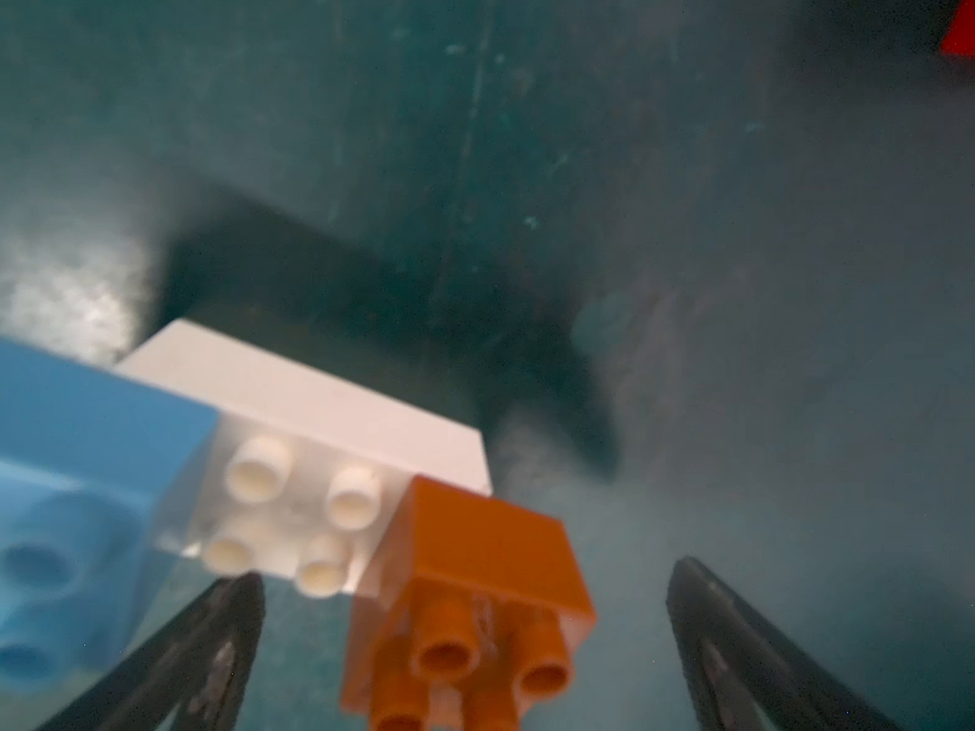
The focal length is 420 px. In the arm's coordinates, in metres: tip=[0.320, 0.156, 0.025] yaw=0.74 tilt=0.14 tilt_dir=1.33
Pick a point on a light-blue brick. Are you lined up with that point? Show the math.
Light-blue brick: pixel (13, 439)
Going straight down, the gripper lands at: (448, 534)
Error right in the picture ~ -0.056 m
Error up in the picture ~ 0.055 m
Picture right, in the arm's axes = (cos(yaw), sin(yaw)) = (cos(0.74), sin(0.74)) = (0.738, 0.674)
Picture up, in the arm's axes = (-sin(yaw), cos(yaw)) = (-0.674, 0.738)
Move = error right * picture right + error up * picture up = -0.056 * (0.738, 0.674) + 0.055 * (-0.674, 0.738) = (-0.078, 0.003) m
Target = tip + move = (0.320, 0.156) + (-0.078, 0.003) = (0.242, 0.159) m
Length of the move = sqrt((-0.078)**2 + 0.003**2) = 0.078 m
Lined up (within 0.02 m)? 0.078 >= 0.02, so no
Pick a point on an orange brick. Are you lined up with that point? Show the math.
Orange brick: pixel (476, 542)
Going straight down, the gripper lands at: (448, 534)
Error right in the picture ~ 0.001 m
Error up in the picture ~ 0.029 m
Picture right, in the arm's axes = (cos(yaw), sin(yaw)) = (cos(0.74), sin(0.74)) = (0.738, 0.674)
Picture up, in the arm's axes = (-sin(yaw), cos(yaw)) = (-0.674, 0.738)
Move = error right * picture right + error up * picture up = 0.001 * (0.738, 0.674) + 0.029 * (-0.674, 0.738) = (-0.019, 0.022) m
Target = tip + move = (0.320, 0.156) + (-0.019, 0.022) = (0.301, 0.178) m
Length of the move = sqrt((-0.019)**2 + 0.022**2) = 0.029 m
Lined up (within 0.02 m)? 0.029 >= 0.02, so no
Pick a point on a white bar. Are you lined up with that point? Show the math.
White bar: pixel (301, 399)
Going straight down, the gripper lands at: (448, 534)
Error right in the picture ~ -0.028 m
Error up in the picture ~ 0.046 m
Picture right, in the arm's axes = (cos(yaw), sin(yaw)) = (cos(0.74), sin(0.74)) = (0.738, 0.674)
Picture up, in the arm's axes = (-sin(yaw), cos(yaw)) = (-0.674, 0.738)
Move = error right * picture right + error up * picture up = -0.028 * (0.738, 0.674) + 0.046 * (-0.674, 0.738) = (-0.052, 0.015) m
Target = tip + move = (0.320, 0.156) + (-0.052, 0.015) = (0.268, 0.171) m
Length of the move = sqrt((-0.052)**2 + 0.015**2) = 0.054 m
Lined up (within 0.02 m)? 0.054 >= 0.02, so no
